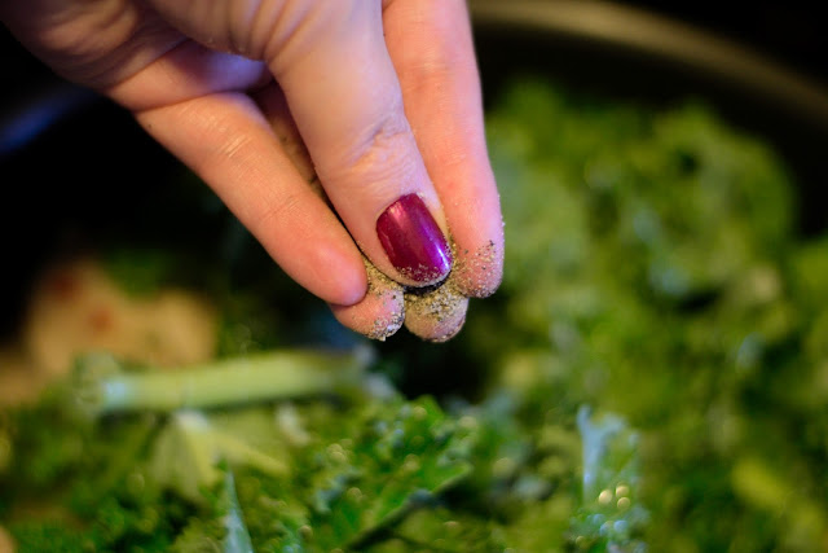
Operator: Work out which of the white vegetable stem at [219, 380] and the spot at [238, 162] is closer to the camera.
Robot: the spot at [238, 162]
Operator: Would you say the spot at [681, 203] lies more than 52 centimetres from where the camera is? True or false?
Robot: false
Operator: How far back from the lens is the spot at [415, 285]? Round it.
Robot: ~17 centimetres
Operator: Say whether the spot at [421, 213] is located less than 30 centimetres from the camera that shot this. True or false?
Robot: true
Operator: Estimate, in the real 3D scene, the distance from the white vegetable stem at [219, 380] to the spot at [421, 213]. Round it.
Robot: ~7 centimetres
